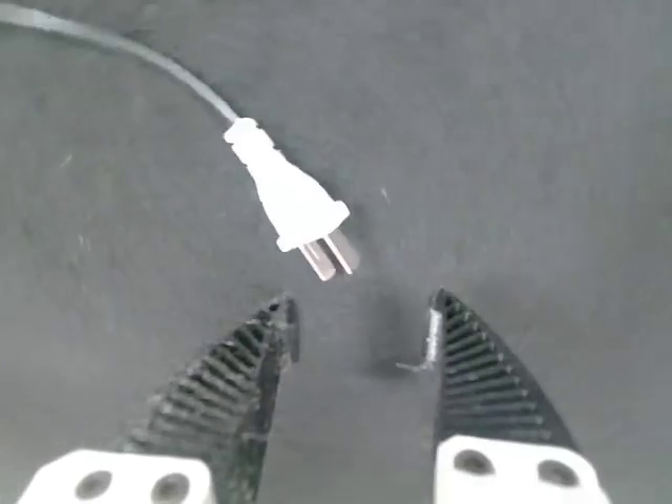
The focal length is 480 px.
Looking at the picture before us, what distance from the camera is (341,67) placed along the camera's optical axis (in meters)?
0.134

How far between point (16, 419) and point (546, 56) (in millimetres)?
253

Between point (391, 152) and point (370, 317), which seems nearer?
point (391, 152)

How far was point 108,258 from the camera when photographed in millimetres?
169

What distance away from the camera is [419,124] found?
14.0 cm

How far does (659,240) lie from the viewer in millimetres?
153

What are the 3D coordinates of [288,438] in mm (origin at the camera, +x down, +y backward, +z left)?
(84, -208, 18)

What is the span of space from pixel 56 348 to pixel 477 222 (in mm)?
169

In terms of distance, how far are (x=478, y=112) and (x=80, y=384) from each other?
187mm

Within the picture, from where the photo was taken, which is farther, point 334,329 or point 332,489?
point 332,489

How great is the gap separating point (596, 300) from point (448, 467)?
0.118 m

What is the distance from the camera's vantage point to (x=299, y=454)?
212mm

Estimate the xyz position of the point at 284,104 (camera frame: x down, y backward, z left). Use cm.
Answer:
(-4.1, -14.0, 1.3)

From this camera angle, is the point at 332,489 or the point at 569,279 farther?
the point at 332,489

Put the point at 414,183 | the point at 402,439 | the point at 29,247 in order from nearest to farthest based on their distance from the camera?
1. the point at 414,183
2. the point at 29,247
3. the point at 402,439

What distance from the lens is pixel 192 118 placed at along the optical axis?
0.471ft

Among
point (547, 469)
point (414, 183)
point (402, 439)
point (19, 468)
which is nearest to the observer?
point (547, 469)

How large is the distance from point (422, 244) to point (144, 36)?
0.104m

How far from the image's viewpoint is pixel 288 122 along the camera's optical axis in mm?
142

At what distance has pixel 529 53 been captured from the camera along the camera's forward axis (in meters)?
0.130

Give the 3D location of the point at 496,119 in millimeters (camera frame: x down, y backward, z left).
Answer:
(-36, -138, -48)

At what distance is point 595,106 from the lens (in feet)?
0.443

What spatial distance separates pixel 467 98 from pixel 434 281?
0.062m
